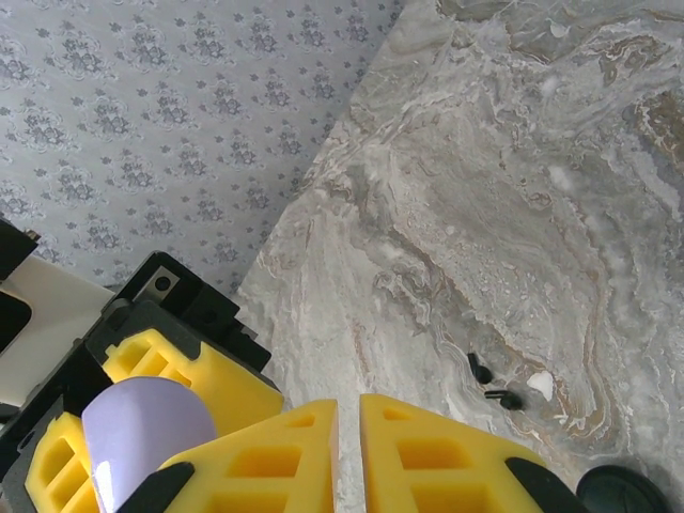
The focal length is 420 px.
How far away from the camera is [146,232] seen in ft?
2.286

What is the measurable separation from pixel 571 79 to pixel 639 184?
14.1 centimetres

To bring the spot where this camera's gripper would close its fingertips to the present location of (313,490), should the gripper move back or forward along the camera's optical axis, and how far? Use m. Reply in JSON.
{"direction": "back", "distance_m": 0.036}

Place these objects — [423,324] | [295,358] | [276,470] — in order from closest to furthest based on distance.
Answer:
[276,470] < [423,324] < [295,358]

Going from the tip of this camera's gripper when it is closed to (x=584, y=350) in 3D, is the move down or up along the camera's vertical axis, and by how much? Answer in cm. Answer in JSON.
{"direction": "down", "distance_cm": 3.2}

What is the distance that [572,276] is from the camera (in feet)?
1.074

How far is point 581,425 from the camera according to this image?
0.934 feet

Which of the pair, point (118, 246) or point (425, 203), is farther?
point (118, 246)

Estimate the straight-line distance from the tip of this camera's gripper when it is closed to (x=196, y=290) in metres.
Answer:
0.108

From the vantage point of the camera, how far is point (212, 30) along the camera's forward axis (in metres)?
0.629

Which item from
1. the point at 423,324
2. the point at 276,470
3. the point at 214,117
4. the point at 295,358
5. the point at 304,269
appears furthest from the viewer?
the point at 214,117

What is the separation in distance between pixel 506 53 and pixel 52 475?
53.7cm

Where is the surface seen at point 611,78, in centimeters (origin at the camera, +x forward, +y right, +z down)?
(36.6, 23.8, -15.8)

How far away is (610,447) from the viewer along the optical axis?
268mm

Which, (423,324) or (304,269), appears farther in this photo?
(304,269)

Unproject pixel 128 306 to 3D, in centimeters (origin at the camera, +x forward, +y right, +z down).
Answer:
(14.7, -7.6, 1.7)

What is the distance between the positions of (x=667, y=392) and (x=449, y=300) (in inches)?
7.21

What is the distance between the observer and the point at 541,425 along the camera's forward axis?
303mm

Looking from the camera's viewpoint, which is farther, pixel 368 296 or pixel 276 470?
pixel 368 296

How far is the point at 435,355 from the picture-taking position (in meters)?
0.394

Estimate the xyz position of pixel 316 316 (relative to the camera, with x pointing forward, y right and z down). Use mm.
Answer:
(551, -35, 79)

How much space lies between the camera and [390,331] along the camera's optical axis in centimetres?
44.6

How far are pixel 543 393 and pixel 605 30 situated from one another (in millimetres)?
340

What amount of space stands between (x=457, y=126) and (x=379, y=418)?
0.469 metres

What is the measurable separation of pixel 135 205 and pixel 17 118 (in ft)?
0.610

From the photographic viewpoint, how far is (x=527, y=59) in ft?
1.474

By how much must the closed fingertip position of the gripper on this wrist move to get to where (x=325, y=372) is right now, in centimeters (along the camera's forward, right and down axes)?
(40.4, -2.3, 10.2)
